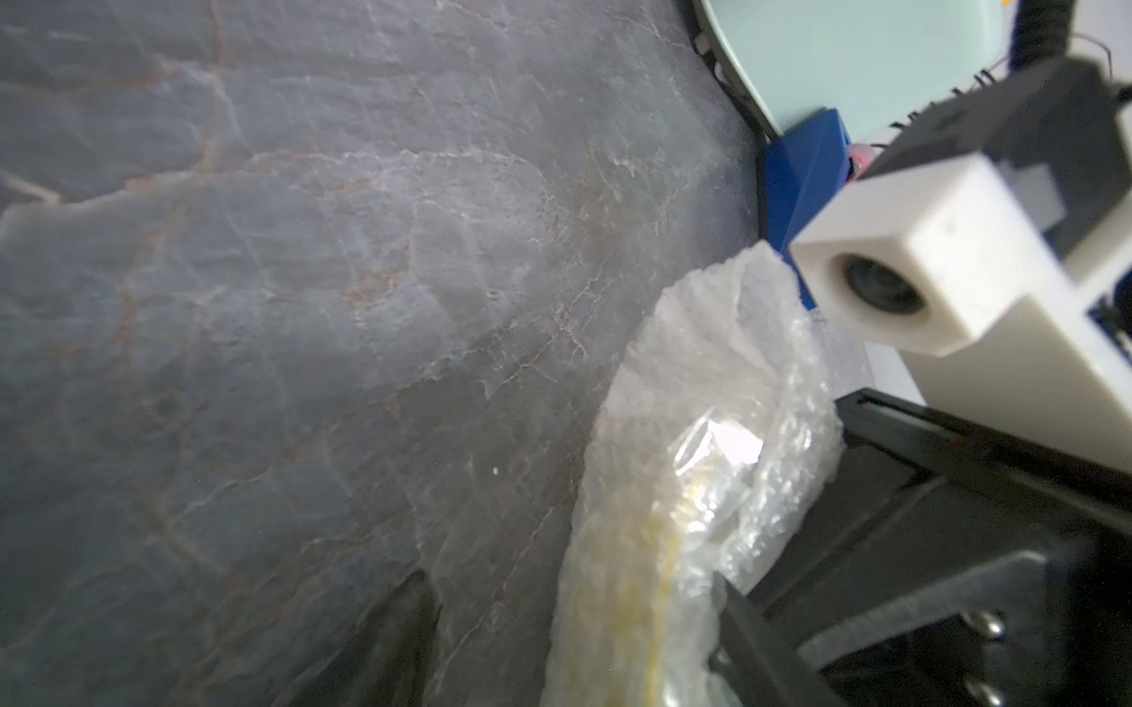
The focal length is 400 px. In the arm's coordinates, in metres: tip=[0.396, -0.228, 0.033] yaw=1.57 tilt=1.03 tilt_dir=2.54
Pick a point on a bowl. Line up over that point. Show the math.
Bowl: at (673, 538)
Spot straight below the gripper: (563, 580)
Offset right in the image ~ 0.003 m
Offset up in the image ~ 0.011 m
Image right, in the arm's axes = (cos(yaw), sin(yaw)) = (cos(1.57), sin(1.57)) = (0.001, 1.000)
Image up, in the arm's axes = (-sin(yaw), cos(yaw)) = (-1.000, 0.001)
Move = offset right * image right + offset up * image up = 0.003 * (0.001, 1.000) + 0.011 * (-1.000, 0.001) = (-0.011, 0.003) m
Target = tip + move = (0.396, -0.228) + (-0.011, 0.003) = (0.385, -0.225) m
Distance to move = sqrt((-0.011)**2 + 0.003**2) = 0.011 m
Lined up before moving (within 0.02 m)? 0.011 < 0.02, so yes
